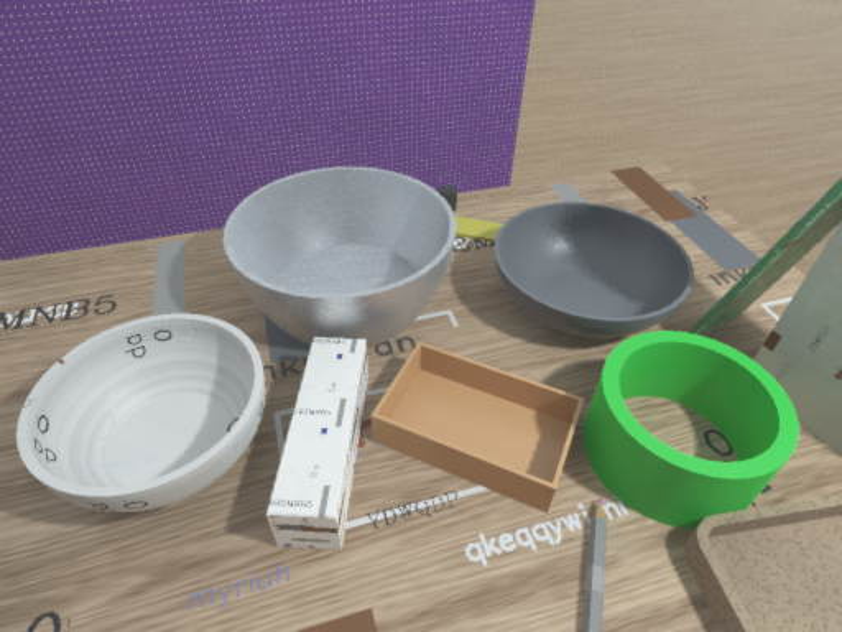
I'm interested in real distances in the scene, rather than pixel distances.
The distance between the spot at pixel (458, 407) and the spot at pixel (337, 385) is 3 inches.
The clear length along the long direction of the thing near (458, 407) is 4 inches.
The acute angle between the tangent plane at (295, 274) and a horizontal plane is 1 deg.
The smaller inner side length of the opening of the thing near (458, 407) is 2 inches.
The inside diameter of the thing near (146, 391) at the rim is 4 inches.
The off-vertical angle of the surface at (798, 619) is 90 deg.
